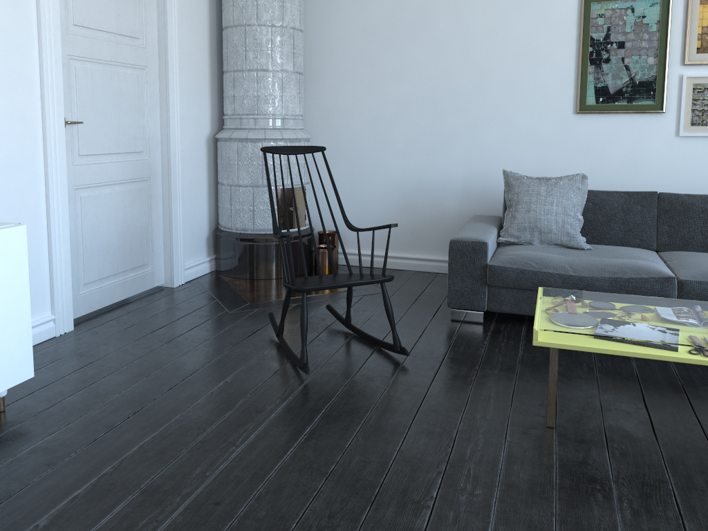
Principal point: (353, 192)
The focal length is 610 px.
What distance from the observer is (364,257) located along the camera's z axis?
486 cm

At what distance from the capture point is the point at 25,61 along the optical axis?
299 centimetres

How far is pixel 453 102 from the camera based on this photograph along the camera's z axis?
453 centimetres

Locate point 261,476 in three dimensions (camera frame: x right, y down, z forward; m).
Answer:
(-0.30, 0.91, 1.95)

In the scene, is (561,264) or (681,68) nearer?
(561,264)

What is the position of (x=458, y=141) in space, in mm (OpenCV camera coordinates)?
(777, -385, 4547)

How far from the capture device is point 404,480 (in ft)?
6.34

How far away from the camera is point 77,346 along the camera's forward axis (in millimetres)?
3083

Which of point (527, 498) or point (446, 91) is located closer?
point (527, 498)

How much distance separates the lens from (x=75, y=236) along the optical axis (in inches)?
134

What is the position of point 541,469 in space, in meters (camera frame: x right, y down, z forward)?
(0.61, 0.91, 2.00)

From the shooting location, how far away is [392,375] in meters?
2.76

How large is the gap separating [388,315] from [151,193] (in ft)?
6.42

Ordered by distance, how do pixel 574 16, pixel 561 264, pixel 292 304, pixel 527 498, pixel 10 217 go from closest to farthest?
pixel 527 498, pixel 10 217, pixel 561 264, pixel 292 304, pixel 574 16

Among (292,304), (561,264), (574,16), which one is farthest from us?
(574,16)

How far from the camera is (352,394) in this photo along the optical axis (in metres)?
2.55

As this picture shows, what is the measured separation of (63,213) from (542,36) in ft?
10.8

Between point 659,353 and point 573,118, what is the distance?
250 cm

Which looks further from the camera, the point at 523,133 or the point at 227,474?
the point at 523,133

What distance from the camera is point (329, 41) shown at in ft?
15.7

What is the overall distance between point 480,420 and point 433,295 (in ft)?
5.69

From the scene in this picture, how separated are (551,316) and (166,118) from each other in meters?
8.39

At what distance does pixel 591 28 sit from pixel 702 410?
8.74ft
